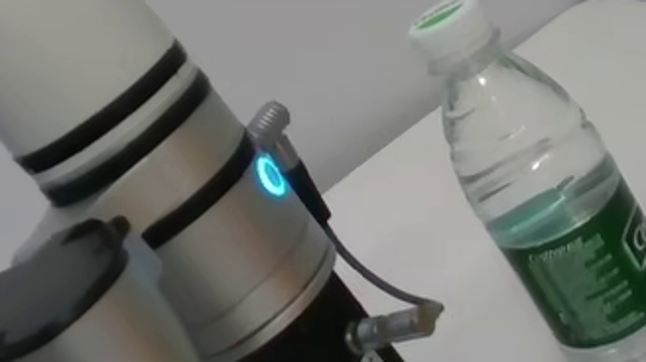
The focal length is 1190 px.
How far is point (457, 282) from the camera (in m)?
0.66
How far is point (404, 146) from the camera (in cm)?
88.9
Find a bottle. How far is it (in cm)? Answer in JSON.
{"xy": [540, 178], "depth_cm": 46.9}
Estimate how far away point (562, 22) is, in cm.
92.9
